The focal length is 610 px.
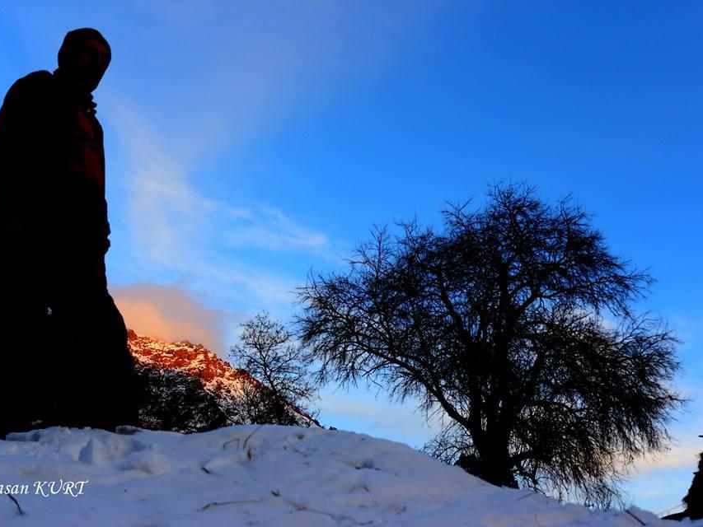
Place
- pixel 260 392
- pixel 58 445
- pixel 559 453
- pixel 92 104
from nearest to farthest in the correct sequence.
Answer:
pixel 58 445
pixel 92 104
pixel 559 453
pixel 260 392

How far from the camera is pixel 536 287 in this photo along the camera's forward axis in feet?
44.8

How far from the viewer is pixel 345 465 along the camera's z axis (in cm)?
436

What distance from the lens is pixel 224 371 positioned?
63.1 ft

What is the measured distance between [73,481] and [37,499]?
1.37 ft

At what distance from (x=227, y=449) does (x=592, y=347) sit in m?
10.5

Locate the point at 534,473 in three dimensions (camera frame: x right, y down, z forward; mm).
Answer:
(4022, 4630, 13533)

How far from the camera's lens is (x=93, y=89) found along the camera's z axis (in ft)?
20.7

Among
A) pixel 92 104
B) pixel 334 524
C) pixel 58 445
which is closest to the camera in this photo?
pixel 334 524

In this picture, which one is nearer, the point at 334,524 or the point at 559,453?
the point at 334,524

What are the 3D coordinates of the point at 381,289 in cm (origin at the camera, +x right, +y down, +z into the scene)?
(71, 62, 1461)

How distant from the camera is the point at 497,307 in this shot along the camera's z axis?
45.0 ft

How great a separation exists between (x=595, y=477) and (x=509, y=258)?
203 inches

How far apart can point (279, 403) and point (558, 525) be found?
13.2 m

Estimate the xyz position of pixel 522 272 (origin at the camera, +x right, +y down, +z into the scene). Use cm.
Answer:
(380, 21, 1365)

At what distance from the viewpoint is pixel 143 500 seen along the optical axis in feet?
11.4

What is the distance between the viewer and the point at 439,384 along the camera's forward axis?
14.0 metres

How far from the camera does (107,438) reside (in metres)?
4.67

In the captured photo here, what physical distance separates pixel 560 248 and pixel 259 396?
913 cm

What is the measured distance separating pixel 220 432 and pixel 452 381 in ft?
30.8

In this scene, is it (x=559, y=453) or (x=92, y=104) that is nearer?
(x=92, y=104)

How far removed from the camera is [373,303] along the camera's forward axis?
14651 mm
